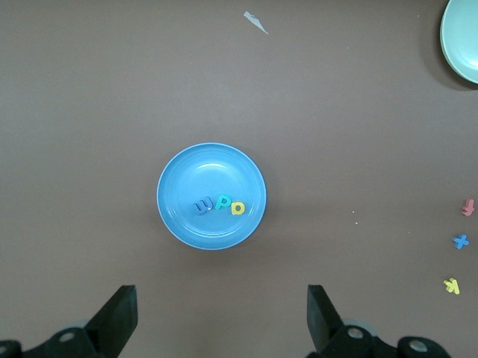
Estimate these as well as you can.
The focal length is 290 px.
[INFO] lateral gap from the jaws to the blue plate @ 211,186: 4.5 cm to the left
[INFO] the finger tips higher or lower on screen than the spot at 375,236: lower
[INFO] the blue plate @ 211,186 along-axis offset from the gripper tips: 38.0 cm
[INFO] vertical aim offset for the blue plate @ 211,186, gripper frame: 2.1 cm up
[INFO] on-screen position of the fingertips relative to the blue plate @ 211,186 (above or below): below
